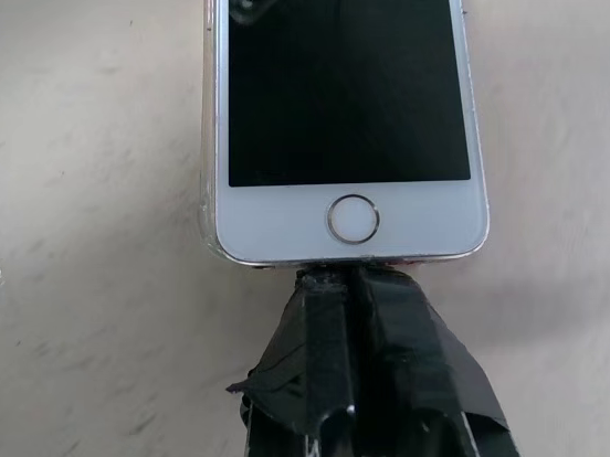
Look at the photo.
Input: Can you tell how far the home button at (350, 220) is from the camera? No need to be exact.
Output: 89 millimetres
Input: Work out which of the surface at (483, 382) and the surface at (290, 222) is closer to the camera.
Output: the surface at (483, 382)
Input: Is the surface at (333, 322) at a shallower depth than the surface at (401, 140)?
Output: yes
Input: the depth at the surface at (277, 80)? No need to be exact.
Output: 91 millimetres
Input: Quick one: depth of the surface at (564, 424)? No need to be exact.
Output: 100 millimetres
Input: Depth reading at the surface at (567, 229)? No need to be exact.
Output: 108 millimetres
